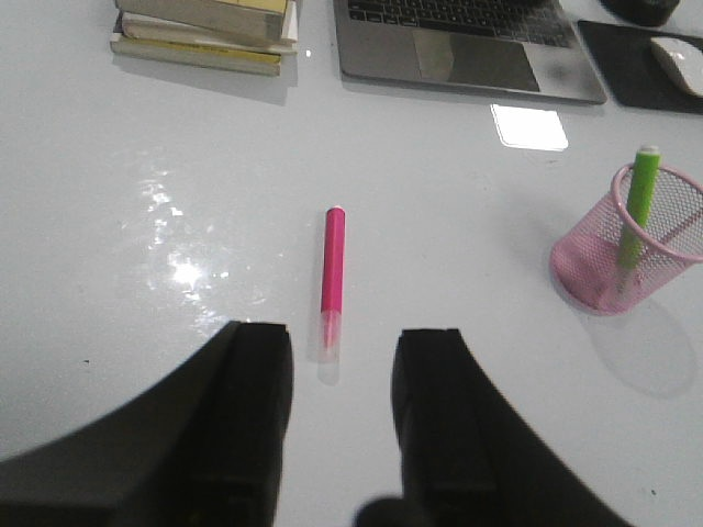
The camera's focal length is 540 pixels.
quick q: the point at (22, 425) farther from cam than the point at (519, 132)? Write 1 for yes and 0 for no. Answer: 0
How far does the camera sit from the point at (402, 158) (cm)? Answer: 50.3
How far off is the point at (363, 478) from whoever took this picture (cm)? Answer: 34.1
